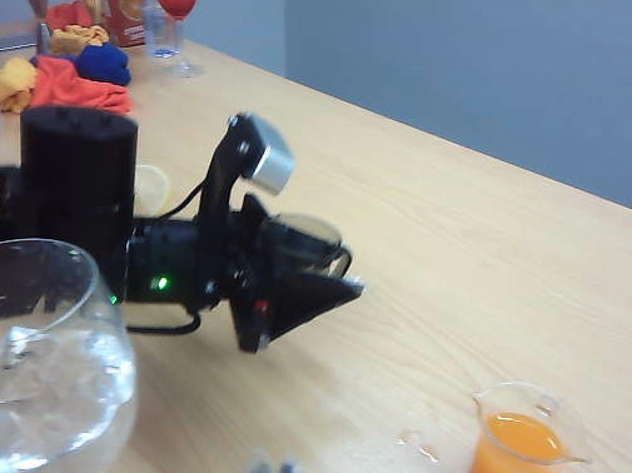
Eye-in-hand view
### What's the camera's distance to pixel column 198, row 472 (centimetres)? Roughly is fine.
I'd say 37 cm.

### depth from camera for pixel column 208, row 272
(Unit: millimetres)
Depth: 361 mm.

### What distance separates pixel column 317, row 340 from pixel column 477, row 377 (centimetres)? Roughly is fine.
Somewhere around 13 cm.

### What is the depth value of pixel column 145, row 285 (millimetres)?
Around 357 mm.

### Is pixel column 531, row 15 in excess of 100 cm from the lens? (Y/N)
Y

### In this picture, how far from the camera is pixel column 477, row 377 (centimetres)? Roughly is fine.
It's 44 cm away.

